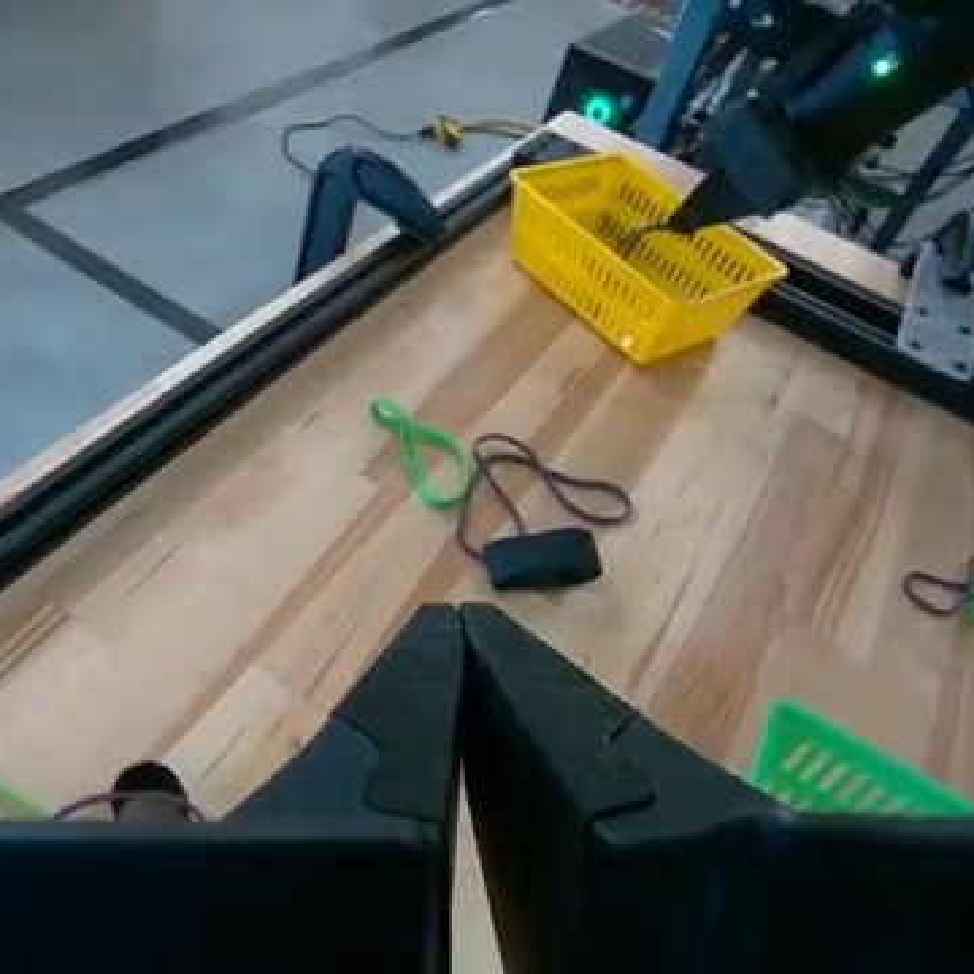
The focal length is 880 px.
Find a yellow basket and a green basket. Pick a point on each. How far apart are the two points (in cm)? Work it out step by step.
Yellow basket: at (653, 312), depth ≈ 50.4 cm
Green basket: at (821, 769), depth ≈ 31.7 cm
Difference across the image ≈ 20.5 cm
Depth difference = 50.4 − 31.7 = 18.7 cm
Straight-line distance = √(difference across the image² + depth difference²) = √(20.5² + 18.7²) = 27.7 cm
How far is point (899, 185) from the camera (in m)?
2.581
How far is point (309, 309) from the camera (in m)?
0.487
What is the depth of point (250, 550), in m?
0.383
